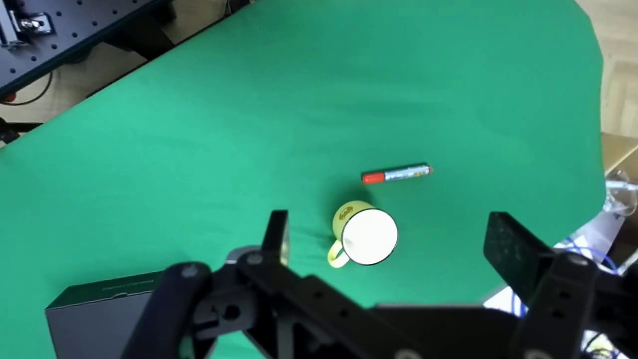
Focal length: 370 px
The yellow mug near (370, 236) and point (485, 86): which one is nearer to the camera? yellow mug near (370, 236)
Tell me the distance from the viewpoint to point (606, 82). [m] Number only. 1.784
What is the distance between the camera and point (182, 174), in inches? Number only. 23.3
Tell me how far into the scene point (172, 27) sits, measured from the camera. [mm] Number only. 1281
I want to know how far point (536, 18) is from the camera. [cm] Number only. 67.3
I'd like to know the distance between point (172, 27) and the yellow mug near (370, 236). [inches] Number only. 43.9
